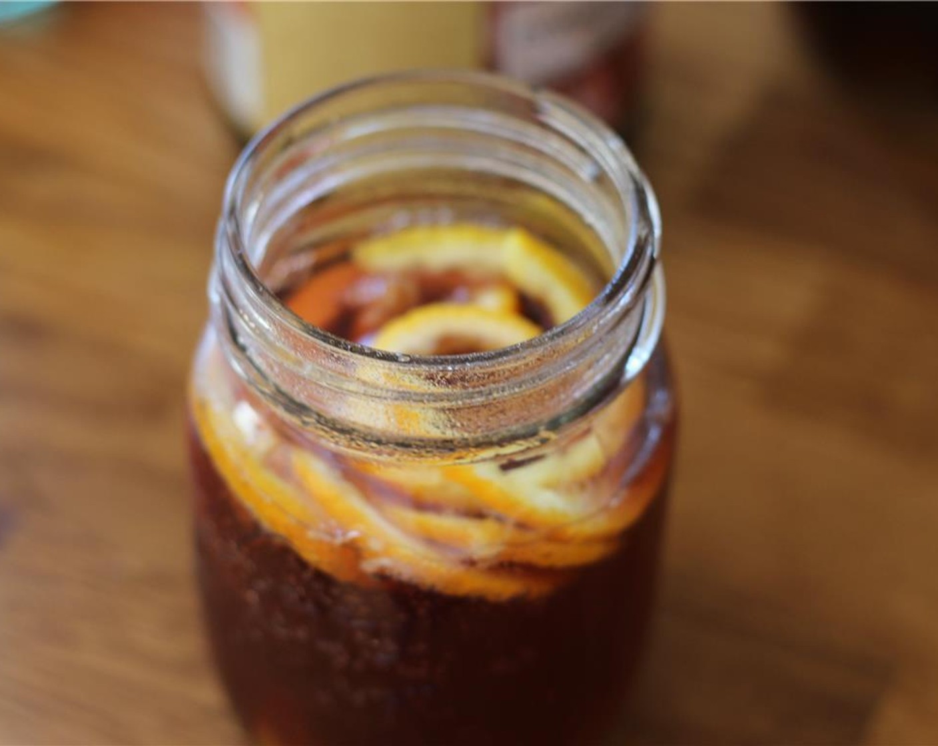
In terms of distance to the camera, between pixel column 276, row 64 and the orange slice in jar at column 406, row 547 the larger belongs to pixel column 276, row 64.
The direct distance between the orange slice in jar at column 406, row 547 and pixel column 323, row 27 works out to 192 millimetres.
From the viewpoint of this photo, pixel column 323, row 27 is 536 millimetres away.
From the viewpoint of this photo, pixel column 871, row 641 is 486 millimetres away.
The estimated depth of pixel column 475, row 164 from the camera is 448 millimetres.
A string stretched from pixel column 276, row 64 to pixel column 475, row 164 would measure 115 millimetres.
